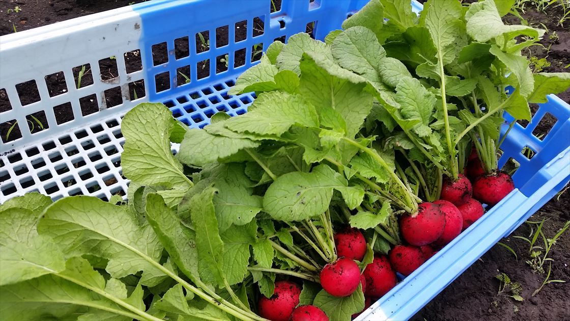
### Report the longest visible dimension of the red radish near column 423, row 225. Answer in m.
0.04 metres

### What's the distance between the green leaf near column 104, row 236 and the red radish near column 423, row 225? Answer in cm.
28 centimetres

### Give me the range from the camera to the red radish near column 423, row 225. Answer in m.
0.59 metres

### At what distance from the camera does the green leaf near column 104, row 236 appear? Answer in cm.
52 centimetres

